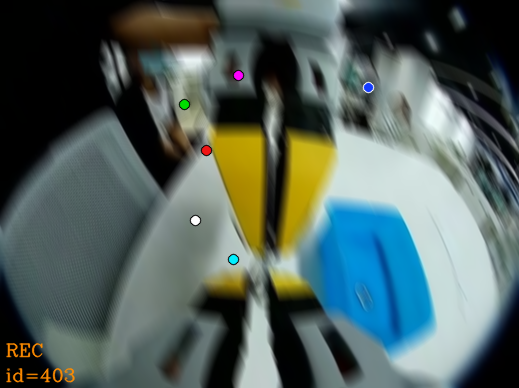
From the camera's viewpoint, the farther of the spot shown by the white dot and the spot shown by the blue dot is the spot shown by the blue dot.
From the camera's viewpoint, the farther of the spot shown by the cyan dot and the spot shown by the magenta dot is the spot shown by the cyan dot.
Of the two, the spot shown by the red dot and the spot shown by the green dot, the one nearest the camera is the spot shown by the red dot.
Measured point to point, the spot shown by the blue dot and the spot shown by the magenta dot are 257 centimetres apart.
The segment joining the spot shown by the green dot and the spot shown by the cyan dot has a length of 357 centimetres.
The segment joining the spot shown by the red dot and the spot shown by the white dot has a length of 18 centimetres.
